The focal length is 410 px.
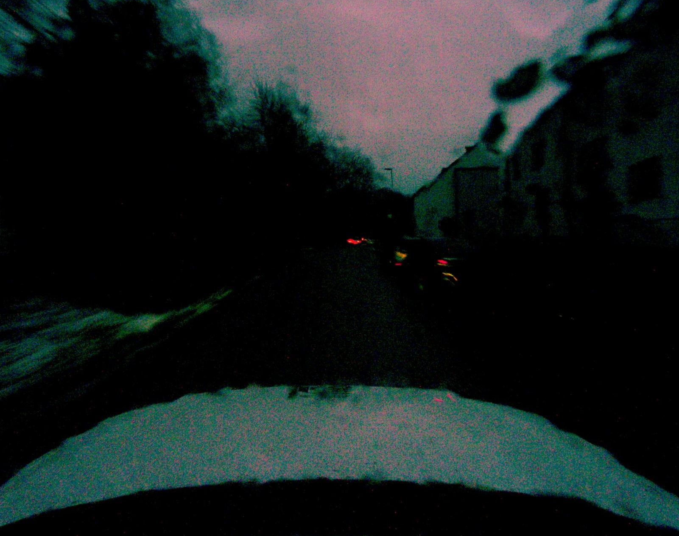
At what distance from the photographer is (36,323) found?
557cm

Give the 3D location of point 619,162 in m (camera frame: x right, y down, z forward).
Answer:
(10.89, -4.09, 16.45)

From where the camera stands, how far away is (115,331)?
5630 mm

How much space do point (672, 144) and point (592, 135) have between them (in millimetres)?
4520

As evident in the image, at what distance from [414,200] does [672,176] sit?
91.1 feet

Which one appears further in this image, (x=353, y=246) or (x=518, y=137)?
(x=353, y=246)

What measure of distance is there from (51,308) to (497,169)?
3902 cm

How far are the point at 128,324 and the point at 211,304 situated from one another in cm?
274

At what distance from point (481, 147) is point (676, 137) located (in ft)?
90.5

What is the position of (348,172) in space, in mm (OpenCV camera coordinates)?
(611, -6085, 26104)

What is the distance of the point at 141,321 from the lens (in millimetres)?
6507

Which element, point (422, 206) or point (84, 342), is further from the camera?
point (422, 206)

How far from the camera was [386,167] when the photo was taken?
124ft

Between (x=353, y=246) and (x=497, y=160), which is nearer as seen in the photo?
(x=497, y=160)

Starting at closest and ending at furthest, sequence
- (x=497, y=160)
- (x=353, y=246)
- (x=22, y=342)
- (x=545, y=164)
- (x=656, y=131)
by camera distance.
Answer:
(x=22, y=342) → (x=656, y=131) → (x=545, y=164) → (x=497, y=160) → (x=353, y=246)

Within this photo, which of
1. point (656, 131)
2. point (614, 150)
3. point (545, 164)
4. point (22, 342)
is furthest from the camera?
point (545, 164)

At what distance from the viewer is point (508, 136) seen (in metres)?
26.4

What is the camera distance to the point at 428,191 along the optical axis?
41.0 meters

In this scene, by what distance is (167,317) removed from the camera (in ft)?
22.7

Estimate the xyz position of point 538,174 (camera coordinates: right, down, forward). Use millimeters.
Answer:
(10849, -5106, 22834)

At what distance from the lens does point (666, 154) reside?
46.2 ft

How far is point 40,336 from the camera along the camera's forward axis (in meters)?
5.13

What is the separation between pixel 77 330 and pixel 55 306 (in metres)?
1.43
